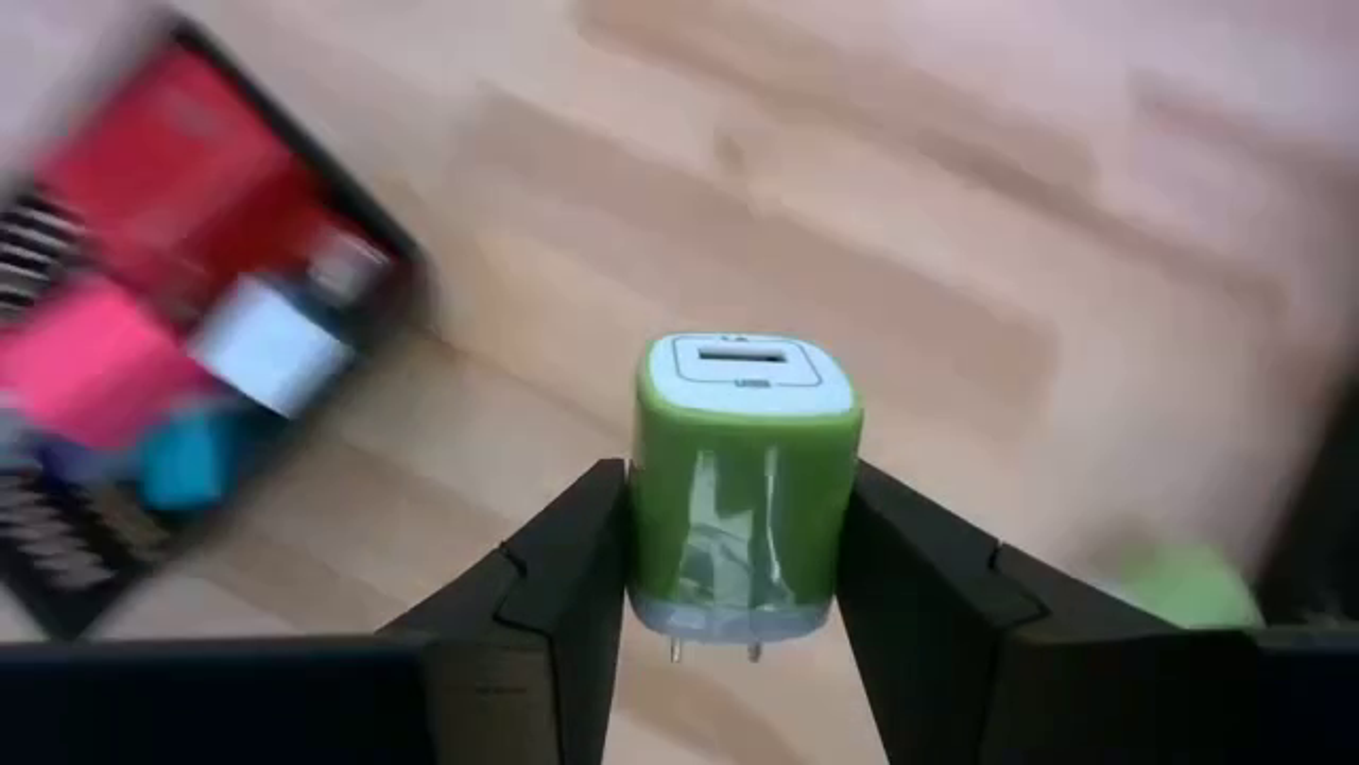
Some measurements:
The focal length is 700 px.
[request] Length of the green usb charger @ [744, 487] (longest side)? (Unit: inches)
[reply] 1.7 in.
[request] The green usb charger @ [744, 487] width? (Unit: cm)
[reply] That'd be about 2.7 cm.
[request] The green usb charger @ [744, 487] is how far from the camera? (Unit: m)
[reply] It's about 0.083 m away.
